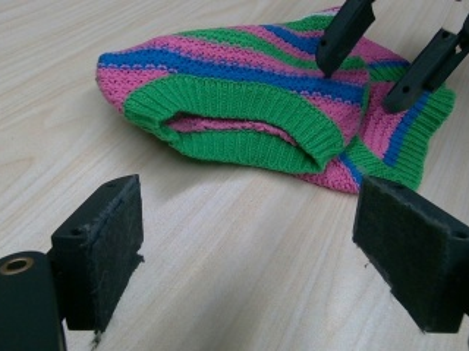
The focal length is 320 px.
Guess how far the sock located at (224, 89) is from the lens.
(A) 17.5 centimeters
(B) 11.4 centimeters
A

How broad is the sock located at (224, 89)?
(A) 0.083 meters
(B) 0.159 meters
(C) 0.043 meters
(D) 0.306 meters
A

